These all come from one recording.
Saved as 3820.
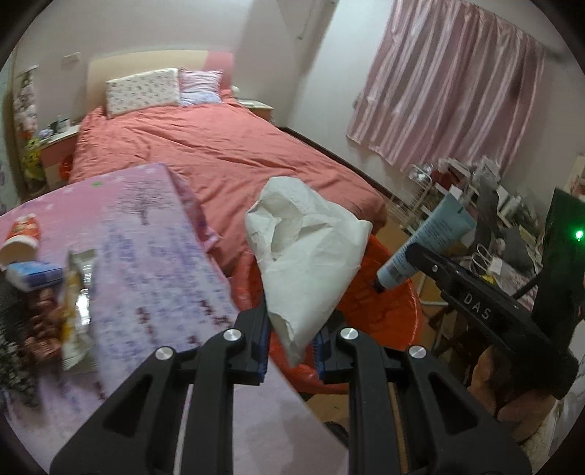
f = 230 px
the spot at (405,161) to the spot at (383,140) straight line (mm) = 351
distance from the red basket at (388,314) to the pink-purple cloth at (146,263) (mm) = 371
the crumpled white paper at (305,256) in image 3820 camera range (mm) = 94
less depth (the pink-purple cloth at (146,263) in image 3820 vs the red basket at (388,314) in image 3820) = pink-purple cloth
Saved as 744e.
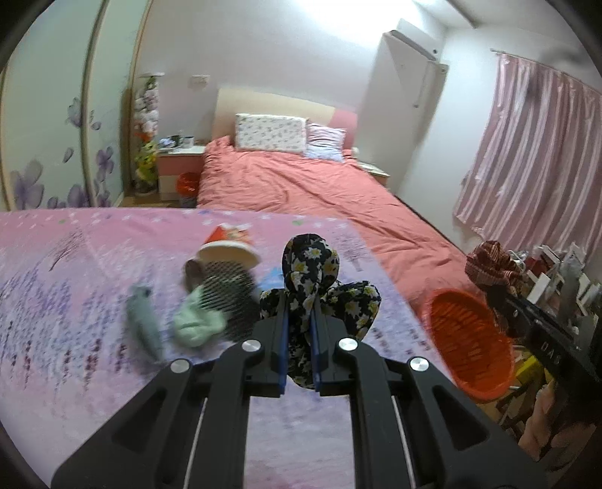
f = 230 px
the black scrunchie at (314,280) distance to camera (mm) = 110
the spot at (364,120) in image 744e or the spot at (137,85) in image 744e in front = spot at (137,85) in image 744e
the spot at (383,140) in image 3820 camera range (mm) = 2100
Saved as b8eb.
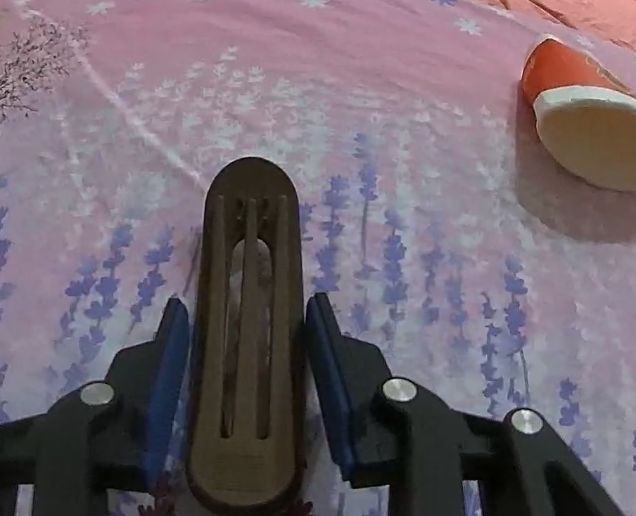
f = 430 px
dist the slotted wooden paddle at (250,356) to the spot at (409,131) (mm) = 129
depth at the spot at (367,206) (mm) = 161
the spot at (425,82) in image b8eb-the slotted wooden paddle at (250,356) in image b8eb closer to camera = slotted wooden paddle at (250,356) in image b8eb
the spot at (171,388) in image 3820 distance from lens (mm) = 50
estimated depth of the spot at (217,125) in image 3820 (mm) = 1341
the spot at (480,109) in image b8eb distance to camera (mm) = 203
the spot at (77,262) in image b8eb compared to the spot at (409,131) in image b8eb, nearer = spot at (77,262) in image b8eb
